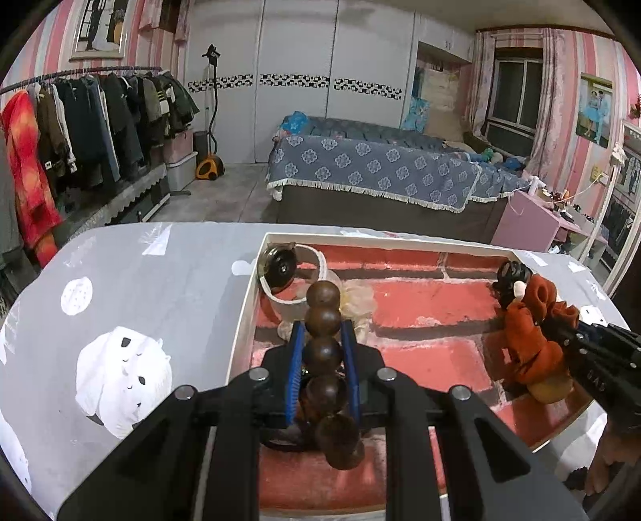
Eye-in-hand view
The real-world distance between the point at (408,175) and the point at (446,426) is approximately 1.44m.
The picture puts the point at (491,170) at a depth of 1.31m.
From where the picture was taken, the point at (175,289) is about 0.21m away.
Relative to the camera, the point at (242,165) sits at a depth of 3.03m.
